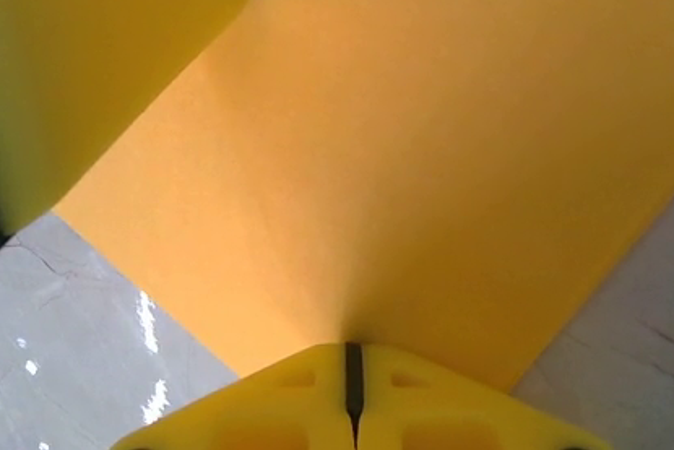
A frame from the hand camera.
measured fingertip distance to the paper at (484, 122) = 5 cm.
